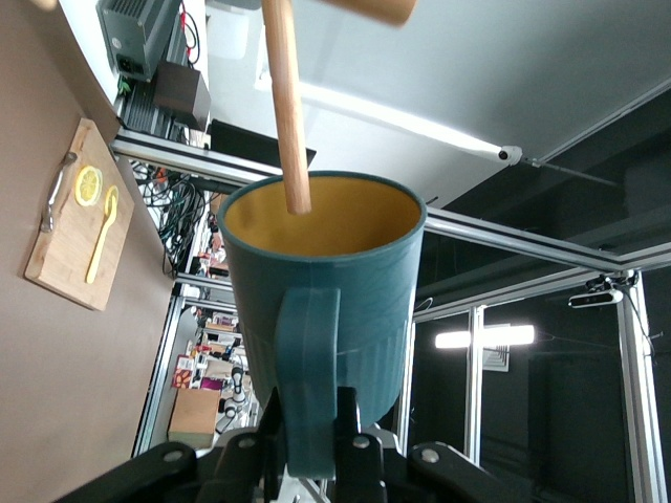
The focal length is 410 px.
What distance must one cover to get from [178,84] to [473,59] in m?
2.670

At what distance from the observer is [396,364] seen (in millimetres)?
152

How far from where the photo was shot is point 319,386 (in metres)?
0.113

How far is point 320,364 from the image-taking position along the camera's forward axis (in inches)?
4.31

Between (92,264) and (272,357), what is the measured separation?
0.674 m

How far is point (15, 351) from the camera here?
52.4 cm

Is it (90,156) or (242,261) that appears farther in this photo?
(90,156)

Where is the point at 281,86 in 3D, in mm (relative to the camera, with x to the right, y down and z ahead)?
(-20, -59, 140)

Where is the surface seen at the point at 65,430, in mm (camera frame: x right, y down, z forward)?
(-529, 338, 780)

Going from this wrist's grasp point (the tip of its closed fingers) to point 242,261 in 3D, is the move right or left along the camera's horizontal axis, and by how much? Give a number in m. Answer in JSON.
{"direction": "left", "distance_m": 0.020}

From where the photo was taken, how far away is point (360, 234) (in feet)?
0.633

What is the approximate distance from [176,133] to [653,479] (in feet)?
3.915

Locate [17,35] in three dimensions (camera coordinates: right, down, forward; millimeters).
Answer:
(-318, -219, 401)

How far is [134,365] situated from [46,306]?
0.841 m

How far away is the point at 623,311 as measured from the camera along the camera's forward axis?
898 millimetres

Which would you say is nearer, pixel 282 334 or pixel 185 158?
pixel 282 334

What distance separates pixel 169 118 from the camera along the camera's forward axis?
2.716 ft

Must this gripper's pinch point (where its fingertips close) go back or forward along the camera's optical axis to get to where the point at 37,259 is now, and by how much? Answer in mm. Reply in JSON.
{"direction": "forward", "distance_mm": 351}

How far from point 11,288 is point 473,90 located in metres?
3.301

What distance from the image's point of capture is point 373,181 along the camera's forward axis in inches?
7.25

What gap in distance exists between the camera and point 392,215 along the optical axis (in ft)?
0.597

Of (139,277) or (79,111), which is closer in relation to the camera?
(79,111)

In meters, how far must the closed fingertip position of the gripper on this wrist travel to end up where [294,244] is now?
0.073

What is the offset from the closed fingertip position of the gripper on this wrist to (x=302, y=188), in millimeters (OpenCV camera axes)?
(-4, -90, 1)

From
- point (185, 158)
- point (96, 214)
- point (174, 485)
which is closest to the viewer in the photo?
point (174, 485)

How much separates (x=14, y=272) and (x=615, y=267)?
117.6 centimetres

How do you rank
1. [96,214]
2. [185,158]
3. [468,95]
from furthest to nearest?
[468,95] > [185,158] > [96,214]
